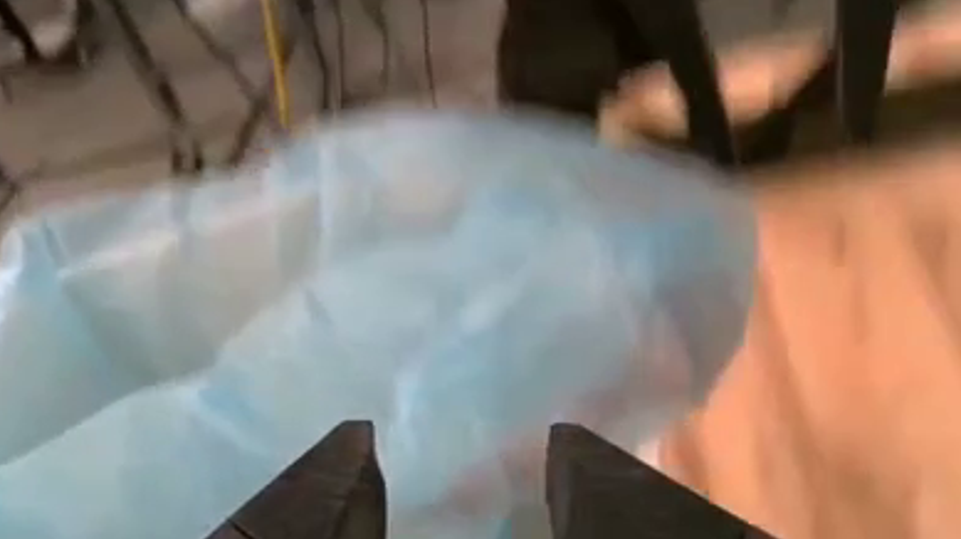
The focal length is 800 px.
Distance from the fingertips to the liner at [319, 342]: 7.3 cm.
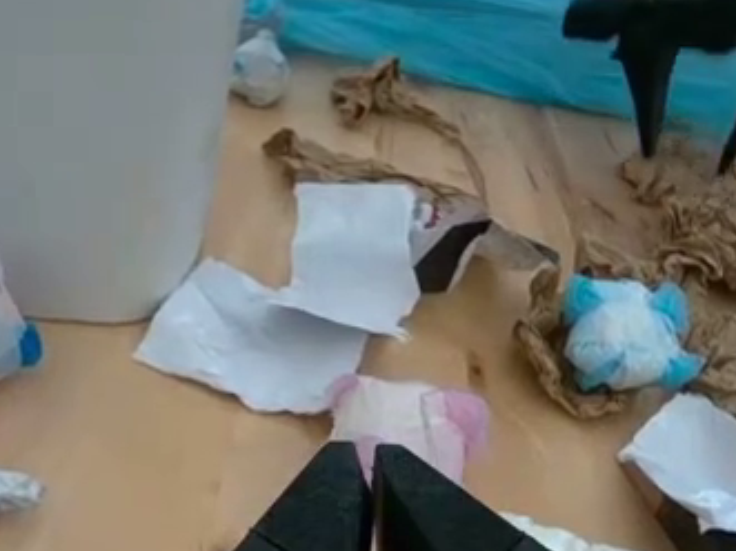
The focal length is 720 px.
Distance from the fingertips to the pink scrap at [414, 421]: 12.8 cm.
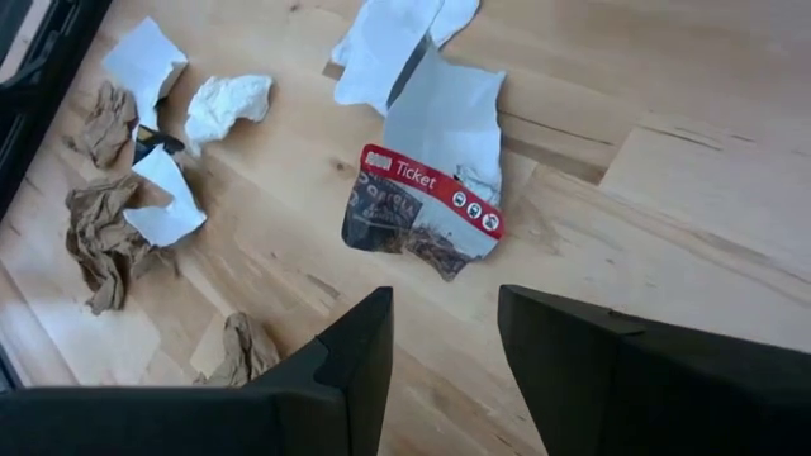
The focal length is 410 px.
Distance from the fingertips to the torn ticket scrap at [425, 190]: 11.1 cm.
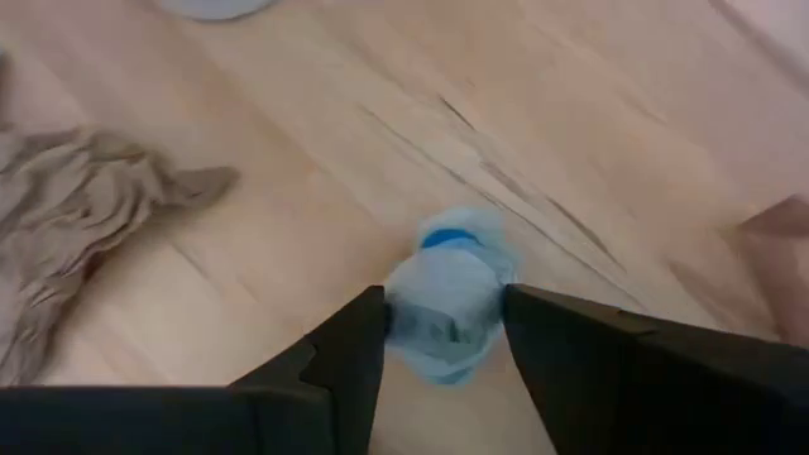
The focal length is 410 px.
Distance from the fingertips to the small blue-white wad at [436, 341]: 1.1 cm.
